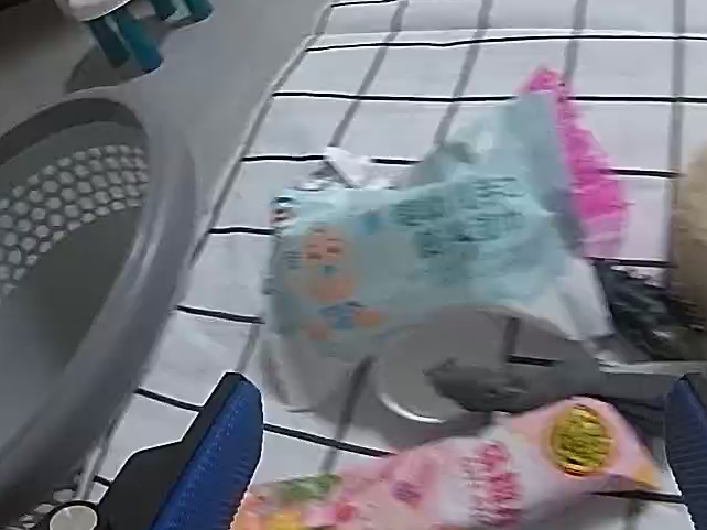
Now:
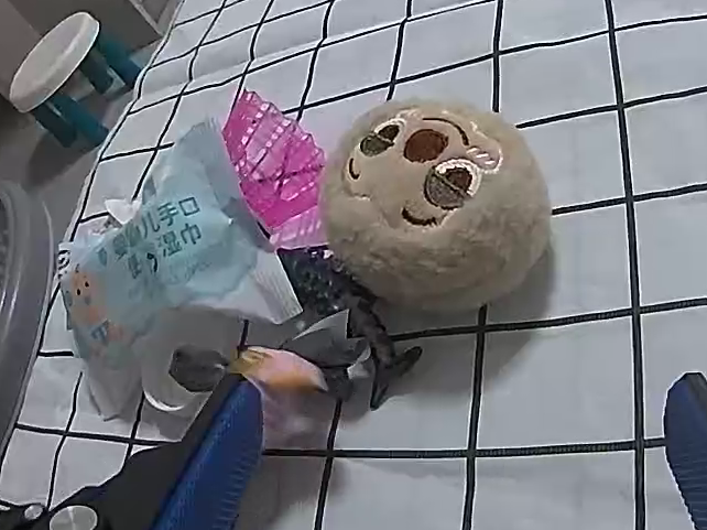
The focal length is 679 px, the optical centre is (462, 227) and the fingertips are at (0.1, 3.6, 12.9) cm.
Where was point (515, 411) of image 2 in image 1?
out of view
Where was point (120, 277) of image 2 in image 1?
[397, 252]
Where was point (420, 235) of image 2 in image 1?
out of view
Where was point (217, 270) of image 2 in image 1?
[527, 269]
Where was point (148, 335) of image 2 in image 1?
[418, 329]
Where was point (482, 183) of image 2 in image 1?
out of view
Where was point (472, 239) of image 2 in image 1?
out of view
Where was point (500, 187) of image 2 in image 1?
out of view
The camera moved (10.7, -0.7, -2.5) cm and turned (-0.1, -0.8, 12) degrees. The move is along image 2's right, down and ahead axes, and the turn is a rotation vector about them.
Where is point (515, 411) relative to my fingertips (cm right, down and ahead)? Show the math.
Match in image 1: out of view, so can't triangulate
Depth by eye ≈ 18.6 cm
Right of the camera ≈ 1.5 cm
Down from the camera ≈ 5.2 cm
Offset = (right, down, depth) − fingertips = (1.5, 5.2, 18.6) − (0.1, 3.6, 12.9) = (1.4, 1.6, 5.7) cm
Between the fingers? no
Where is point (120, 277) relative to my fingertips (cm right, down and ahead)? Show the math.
Match in image 1: (397, 252)
Lens distortion: too large to triangulate
Depth by eye ≈ 21.7 cm
Right of the camera ≈ -12.0 cm
Down from the camera ≈ 1.7 cm
Offset = (right, down, depth) − fingertips = (-12.0, 1.7, 21.7) − (0.1, 3.6, 12.9) = (-12.1, -1.9, 8.8) cm
Between the fingers? no
